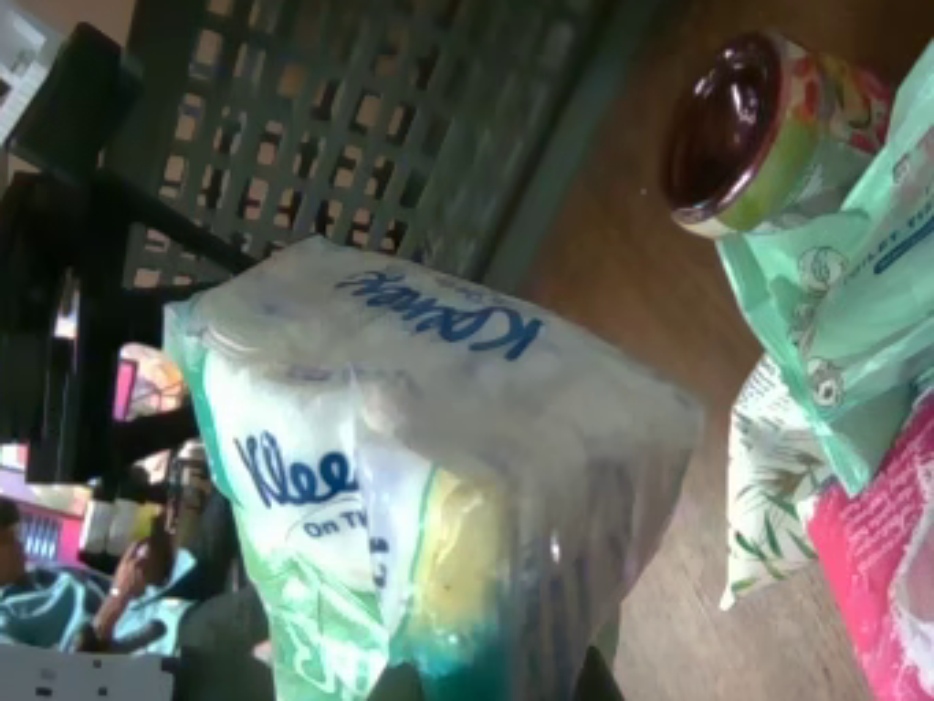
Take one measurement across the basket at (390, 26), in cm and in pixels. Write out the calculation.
Real size ≈ 27.8 cm
Opposite edges: (132, 25), (616, 87)
Size in pixels = sqrt((616 - 132)^2 + (87 - 25)^2) = 488 px
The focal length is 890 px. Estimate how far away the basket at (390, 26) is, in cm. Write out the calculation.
Depth = focal length * real size / size in pixels = 890 * 27.8 / 488 = 50.7 cm
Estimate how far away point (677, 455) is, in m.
0.10
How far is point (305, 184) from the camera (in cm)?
52.6
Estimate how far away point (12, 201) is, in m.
0.30
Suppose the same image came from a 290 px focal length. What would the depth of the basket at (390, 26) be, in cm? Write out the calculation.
Depth = focal length * real size / size in pixels = 290 * 27.8 / 488 = 16.5 cm
